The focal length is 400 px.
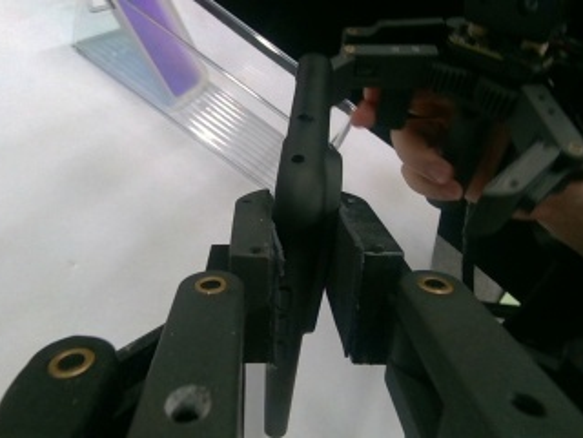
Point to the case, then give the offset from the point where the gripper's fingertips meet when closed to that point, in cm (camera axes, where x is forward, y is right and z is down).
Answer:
(306, 174), offset (-2.4, 0.3, -1.2)

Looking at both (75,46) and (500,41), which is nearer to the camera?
(500,41)

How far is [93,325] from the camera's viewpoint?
0.216 meters

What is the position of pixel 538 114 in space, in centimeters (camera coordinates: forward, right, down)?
(17.3, 10.2, -4.4)

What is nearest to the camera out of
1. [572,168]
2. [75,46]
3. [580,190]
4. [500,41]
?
[572,168]

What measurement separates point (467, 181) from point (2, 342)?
0.269 meters

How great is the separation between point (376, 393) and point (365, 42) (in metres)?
0.236

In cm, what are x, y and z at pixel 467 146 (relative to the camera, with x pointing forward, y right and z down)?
(23.1, 9.8, -4.1)

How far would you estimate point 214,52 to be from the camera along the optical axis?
1.507ft

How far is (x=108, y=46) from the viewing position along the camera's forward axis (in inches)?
14.48

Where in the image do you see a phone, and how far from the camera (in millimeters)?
(159,52), 350 millimeters

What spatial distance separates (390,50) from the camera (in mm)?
210

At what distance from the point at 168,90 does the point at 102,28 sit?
0.320 feet

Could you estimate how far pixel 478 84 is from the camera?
204 millimetres

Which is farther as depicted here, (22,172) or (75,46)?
(75,46)

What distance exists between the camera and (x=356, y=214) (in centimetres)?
9.0

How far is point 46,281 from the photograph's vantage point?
216 millimetres

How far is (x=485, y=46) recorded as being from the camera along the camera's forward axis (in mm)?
199

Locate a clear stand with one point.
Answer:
(234,123)

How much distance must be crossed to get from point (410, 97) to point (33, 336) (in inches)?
9.58
